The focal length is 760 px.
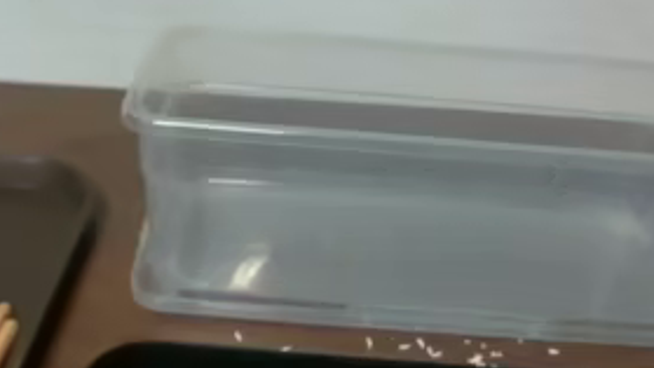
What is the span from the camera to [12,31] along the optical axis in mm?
589

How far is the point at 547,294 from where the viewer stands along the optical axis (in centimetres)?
41.6

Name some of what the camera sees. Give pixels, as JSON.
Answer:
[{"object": "tub", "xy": [446, 202]}]

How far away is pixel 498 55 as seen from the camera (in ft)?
2.005

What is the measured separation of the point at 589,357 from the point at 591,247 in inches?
4.17

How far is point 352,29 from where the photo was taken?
0.598 m

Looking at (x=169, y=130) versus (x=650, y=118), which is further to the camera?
(x=650, y=118)

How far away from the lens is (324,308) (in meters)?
0.382

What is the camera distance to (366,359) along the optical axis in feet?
0.986

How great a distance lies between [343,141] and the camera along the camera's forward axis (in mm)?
334

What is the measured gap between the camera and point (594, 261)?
1.472ft

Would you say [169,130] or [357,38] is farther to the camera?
[357,38]

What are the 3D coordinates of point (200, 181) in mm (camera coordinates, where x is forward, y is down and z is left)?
(357, -1, 60)

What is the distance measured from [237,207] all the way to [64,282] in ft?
0.377

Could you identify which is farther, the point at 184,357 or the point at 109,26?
the point at 109,26

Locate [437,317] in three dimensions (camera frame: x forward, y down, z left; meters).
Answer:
(0.387, 0.067, -0.055)

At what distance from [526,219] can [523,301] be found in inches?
3.33

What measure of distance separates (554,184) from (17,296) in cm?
27.2
